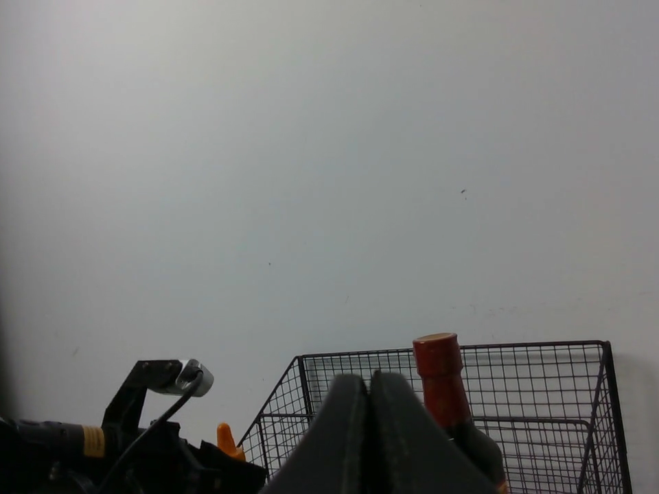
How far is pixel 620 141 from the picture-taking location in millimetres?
562

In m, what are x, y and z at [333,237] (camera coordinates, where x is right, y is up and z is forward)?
(0.005, 0.011, 0.746)

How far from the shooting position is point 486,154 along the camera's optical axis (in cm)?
63.2

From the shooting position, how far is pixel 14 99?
1.064 m

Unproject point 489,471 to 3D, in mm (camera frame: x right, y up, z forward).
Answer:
(109, -154, 421)

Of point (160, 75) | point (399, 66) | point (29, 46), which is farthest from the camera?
point (29, 46)

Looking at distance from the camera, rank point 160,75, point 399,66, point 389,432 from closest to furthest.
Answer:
point 389,432
point 399,66
point 160,75

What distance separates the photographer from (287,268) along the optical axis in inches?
31.04

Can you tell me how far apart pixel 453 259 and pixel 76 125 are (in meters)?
0.646

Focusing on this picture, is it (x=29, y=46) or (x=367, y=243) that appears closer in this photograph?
(x=367, y=243)

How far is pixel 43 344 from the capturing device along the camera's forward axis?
1103mm

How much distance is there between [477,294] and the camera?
65.3 centimetres

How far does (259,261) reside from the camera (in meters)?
0.814

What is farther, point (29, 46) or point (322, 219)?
point (29, 46)

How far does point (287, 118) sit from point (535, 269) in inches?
13.58

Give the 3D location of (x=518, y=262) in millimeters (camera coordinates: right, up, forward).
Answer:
(191, -16, 625)

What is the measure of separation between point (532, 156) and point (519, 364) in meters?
0.213

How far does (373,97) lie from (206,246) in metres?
0.319

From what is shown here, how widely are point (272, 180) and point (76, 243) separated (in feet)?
1.358

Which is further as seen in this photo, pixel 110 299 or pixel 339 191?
pixel 110 299

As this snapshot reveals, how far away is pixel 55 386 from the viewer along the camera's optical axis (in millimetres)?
1101

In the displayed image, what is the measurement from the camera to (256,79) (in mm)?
781

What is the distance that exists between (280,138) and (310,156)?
1.95 inches
